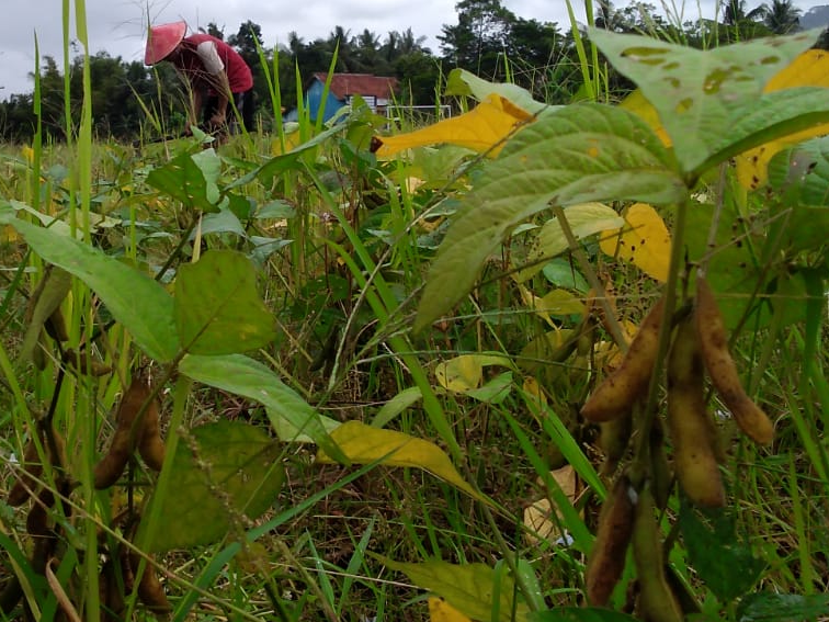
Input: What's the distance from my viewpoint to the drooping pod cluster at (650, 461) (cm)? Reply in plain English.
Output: Estimated at 43.6 centimeters.
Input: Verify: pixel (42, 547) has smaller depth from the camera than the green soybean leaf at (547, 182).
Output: No
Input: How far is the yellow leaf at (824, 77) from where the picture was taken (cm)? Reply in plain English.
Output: Estimated at 43.2 centimeters.
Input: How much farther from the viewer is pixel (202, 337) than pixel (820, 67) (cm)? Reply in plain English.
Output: Pixel (202, 337) is farther by 7.3 centimeters.
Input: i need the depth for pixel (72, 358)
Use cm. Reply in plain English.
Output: That's 61.8 centimeters.
